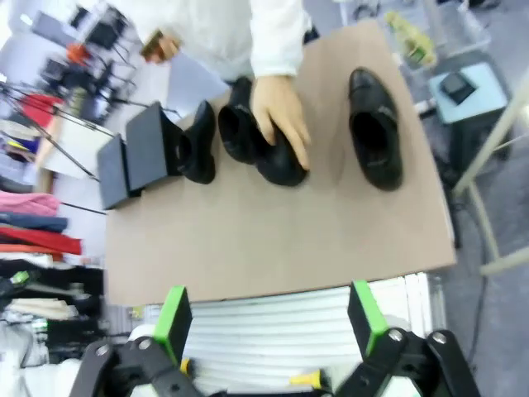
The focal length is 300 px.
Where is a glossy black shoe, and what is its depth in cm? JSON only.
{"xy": [195, 160], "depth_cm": 75.0}
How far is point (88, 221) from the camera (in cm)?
353.2
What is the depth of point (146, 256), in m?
0.94
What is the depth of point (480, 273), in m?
1.02
